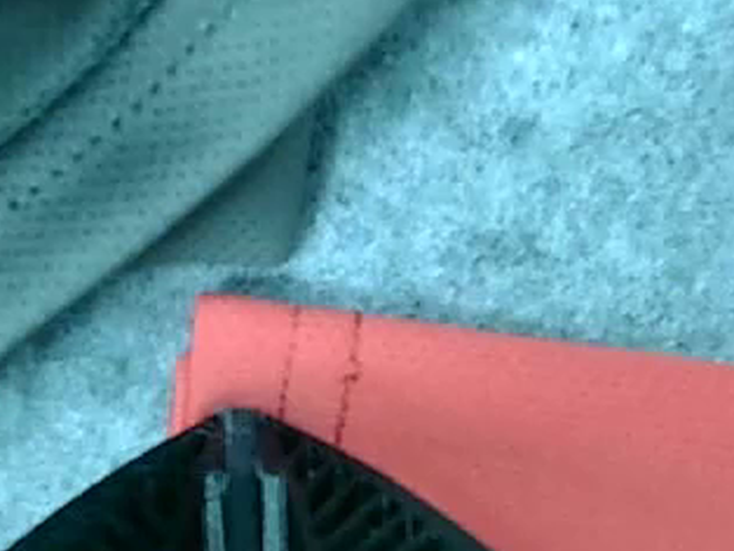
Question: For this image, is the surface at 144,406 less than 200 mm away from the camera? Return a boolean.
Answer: true

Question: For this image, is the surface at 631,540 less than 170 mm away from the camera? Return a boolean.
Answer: true

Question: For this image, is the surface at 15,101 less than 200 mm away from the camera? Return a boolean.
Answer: true

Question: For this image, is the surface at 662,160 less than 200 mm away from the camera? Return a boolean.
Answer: true

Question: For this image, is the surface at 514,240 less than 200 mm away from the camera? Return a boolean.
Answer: true

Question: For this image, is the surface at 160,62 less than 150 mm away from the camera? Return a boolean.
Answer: true

